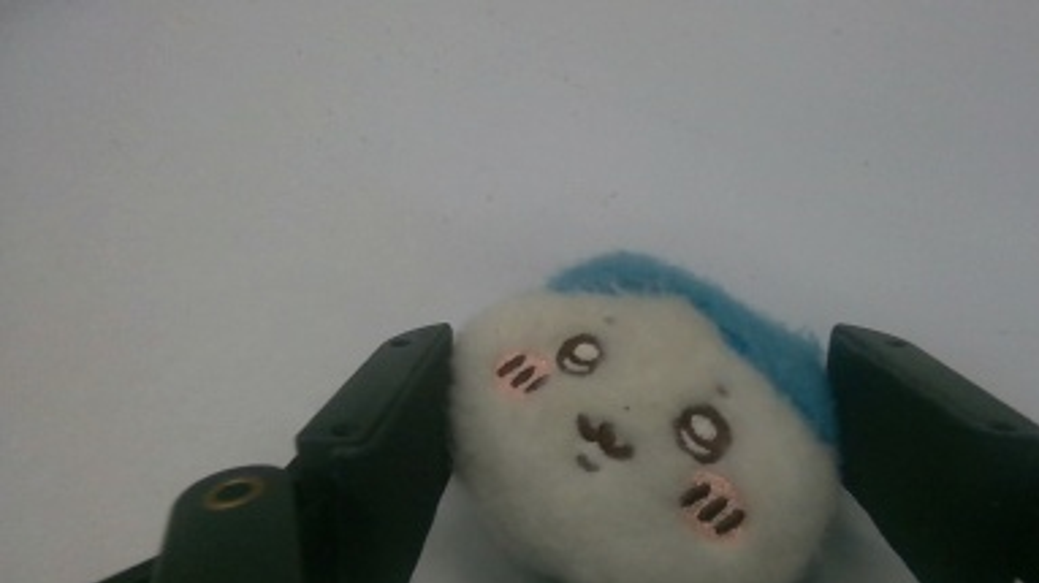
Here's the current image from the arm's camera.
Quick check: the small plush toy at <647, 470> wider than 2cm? Yes
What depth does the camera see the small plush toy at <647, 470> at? The z-distance from the camera to the small plush toy at <647, 470> is 0.074m.
